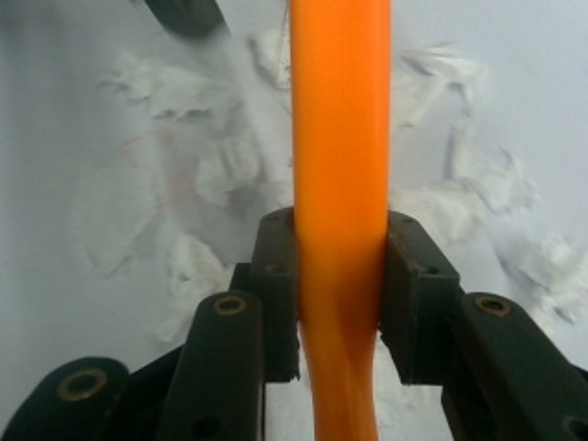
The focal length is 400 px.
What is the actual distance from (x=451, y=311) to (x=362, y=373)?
0.031m

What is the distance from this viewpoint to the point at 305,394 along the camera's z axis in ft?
0.603

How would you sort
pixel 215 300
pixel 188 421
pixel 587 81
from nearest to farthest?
pixel 188 421
pixel 215 300
pixel 587 81

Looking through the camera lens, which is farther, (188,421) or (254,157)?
(254,157)

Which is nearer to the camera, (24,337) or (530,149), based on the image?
(24,337)

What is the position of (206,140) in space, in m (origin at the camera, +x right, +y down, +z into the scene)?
(-0.048, -0.044, 0.223)

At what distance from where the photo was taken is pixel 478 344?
62 millimetres

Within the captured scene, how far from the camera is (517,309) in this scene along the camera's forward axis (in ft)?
0.229

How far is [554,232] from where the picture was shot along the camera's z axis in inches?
8.92

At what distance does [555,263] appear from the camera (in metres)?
0.196

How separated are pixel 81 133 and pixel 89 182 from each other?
31 mm

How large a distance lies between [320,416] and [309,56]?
0.084m

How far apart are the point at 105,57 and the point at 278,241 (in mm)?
207

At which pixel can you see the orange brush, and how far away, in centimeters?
(339, 138), 8.3 centimeters

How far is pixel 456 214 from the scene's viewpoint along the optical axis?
22.2 cm

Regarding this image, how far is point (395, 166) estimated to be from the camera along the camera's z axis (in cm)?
23.0

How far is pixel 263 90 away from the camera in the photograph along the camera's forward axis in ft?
0.789

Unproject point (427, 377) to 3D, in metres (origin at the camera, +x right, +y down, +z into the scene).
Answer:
(0.026, 0.031, 0.078)
